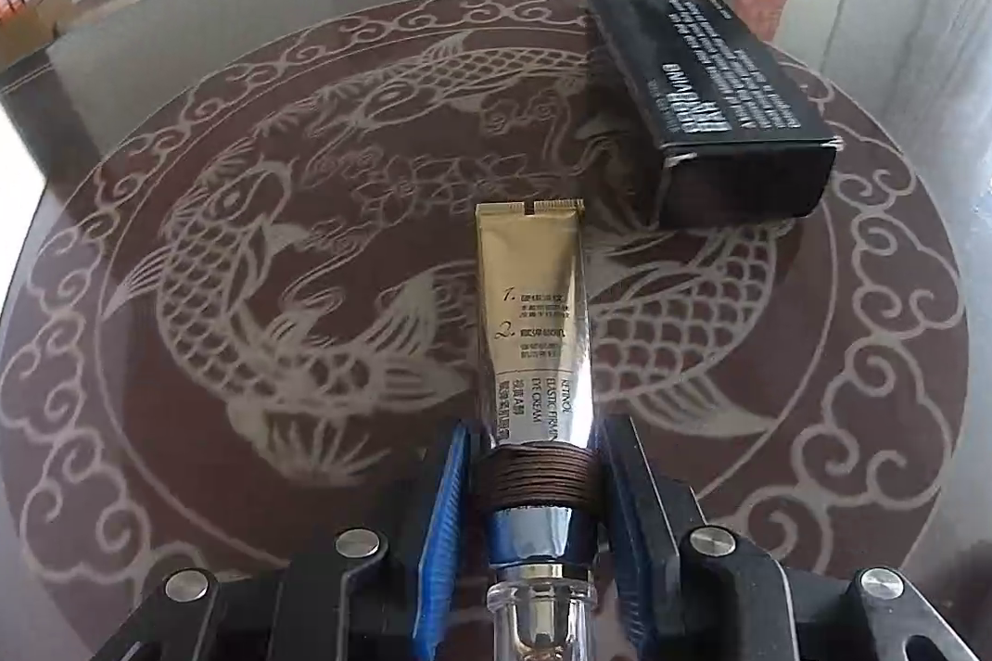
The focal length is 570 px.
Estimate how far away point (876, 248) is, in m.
0.165
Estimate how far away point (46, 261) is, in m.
0.174
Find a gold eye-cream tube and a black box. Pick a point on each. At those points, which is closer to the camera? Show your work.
Gold eye-cream tube: at (538, 487), depth ≈ 9.6 cm
Black box: at (744, 147), depth ≈ 14.4 cm
Comparison: 9.6 < 14.4
Closer to the camera: gold eye-cream tube
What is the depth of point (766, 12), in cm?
27.3
